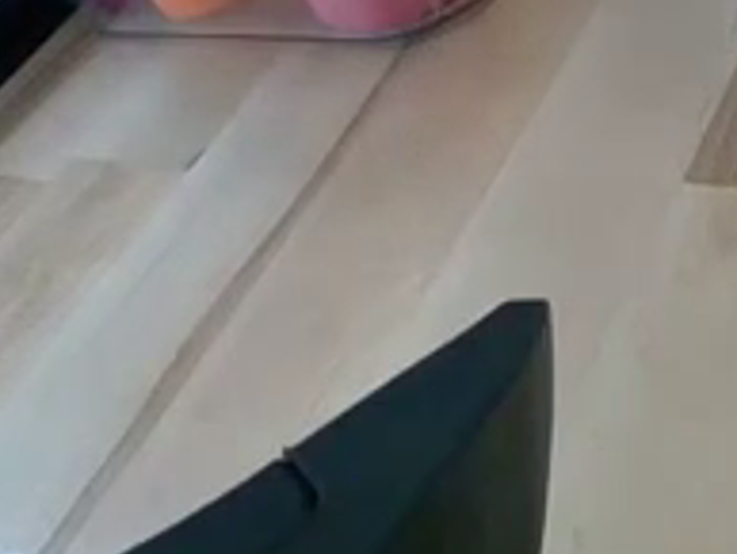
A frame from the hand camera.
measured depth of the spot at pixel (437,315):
256 mm
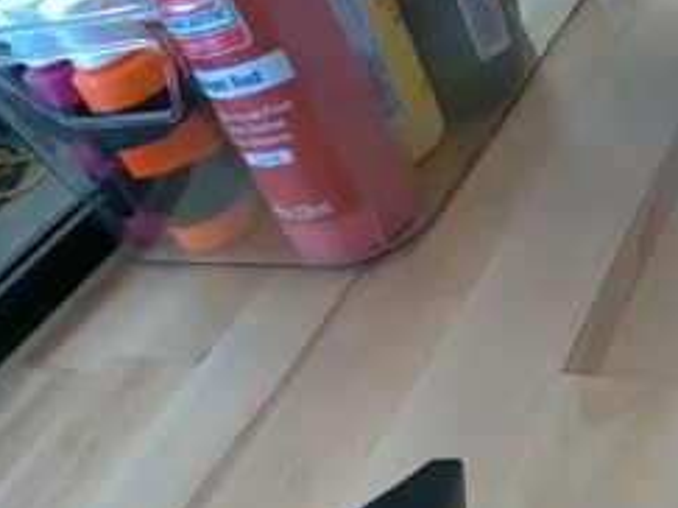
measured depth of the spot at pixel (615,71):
369 mm
